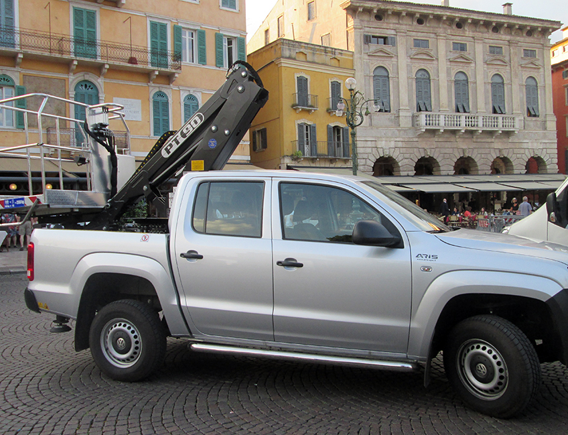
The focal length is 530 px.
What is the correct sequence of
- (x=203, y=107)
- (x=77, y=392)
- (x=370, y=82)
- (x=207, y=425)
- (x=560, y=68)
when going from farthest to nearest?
(x=560, y=68)
(x=370, y=82)
(x=203, y=107)
(x=77, y=392)
(x=207, y=425)

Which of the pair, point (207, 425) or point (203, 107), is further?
point (203, 107)

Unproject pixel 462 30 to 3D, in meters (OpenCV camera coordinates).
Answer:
(11.83, -12.38, 34.68)

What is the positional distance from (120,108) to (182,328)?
3.57 m

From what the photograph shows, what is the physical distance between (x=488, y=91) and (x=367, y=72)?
9.24 metres

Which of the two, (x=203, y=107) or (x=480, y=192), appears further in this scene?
(x=480, y=192)

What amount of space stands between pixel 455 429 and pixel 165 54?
83.2 feet

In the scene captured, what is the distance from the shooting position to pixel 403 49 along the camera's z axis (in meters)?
32.9

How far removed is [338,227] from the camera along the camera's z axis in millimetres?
4174

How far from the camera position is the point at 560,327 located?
11.9 feet

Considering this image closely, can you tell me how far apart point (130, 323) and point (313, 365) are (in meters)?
1.77

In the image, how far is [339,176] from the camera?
4338 mm

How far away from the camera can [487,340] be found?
3.72 meters

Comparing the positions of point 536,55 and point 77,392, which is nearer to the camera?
point 77,392

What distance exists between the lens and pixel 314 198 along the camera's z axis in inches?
170

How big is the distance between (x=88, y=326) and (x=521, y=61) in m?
38.2

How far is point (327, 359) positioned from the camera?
3979mm

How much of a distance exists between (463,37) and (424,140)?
7.71m

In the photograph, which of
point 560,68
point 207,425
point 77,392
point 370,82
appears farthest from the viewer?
point 560,68

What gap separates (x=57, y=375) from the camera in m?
4.97

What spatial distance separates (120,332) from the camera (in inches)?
185

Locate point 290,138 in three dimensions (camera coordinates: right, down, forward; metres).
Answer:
(0.37, -4.51, 30.09)

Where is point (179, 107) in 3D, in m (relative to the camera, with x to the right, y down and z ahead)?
(-5.26, -5.51, 26.61)
